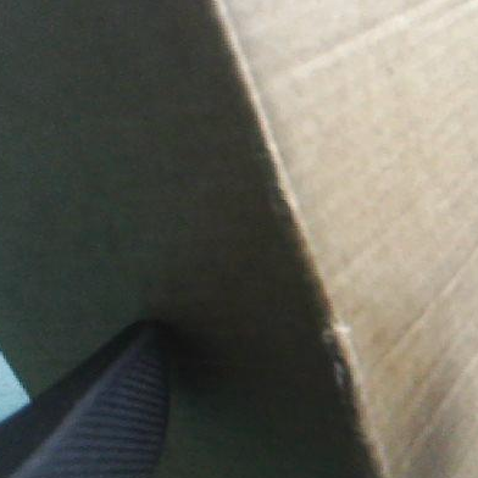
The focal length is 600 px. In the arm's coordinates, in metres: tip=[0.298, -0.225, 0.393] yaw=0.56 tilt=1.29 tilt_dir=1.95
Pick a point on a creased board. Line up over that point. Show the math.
Creased board: at (407, 182)
Spot straight below the gripper: (336, 359)
Error right in the picture ≈ 0.000 m
Error up in the picture ≈ 0.024 m
Picture right, in the arm's axes = (cos(yaw), sin(yaw)) = (cos(0.56), sin(0.56)) = (0.847, 0.531)
Picture up, in the arm's axes = (-sin(yaw), cos(yaw)) = (-0.531, 0.847)
Move = error right · picture right + error up · picture up = 0.000 · (0.847, 0.531) + 0.024 · (-0.531, 0.847) = (-0.013, 0.020) m
New position = tip + move = (0.298, -0.225) + (-0.013, 0.020) = (0.285, -0.205) m
Distance to move = √((-0.013)² + 0.020²) = 0.024 m
Lined up to begin with (within 0.02 m)? 0.024 ≥ 0.02, so no
